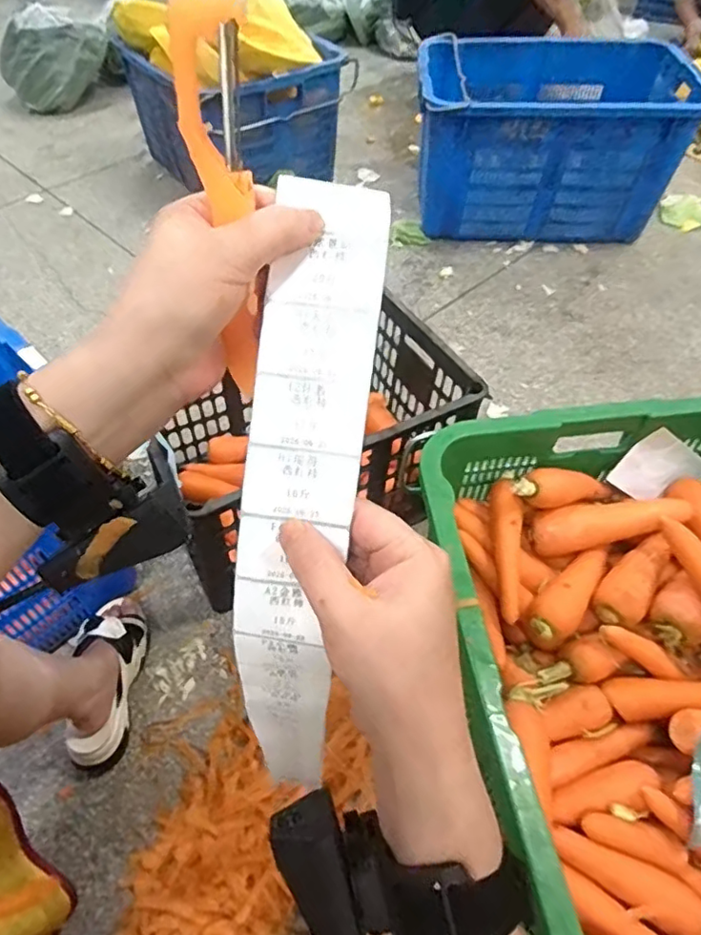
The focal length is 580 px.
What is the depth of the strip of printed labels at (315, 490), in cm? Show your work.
Endpoints: (335, 183), (271, 773)
Physical size ≈ 29.8 cm
Size in the image = √((335 − 271)² + (773 − 183)²) = 593 px
Depth = focal length × physical size ÷ size in the image = 580 × 29.8 ÷ 593 = 29.1 cm
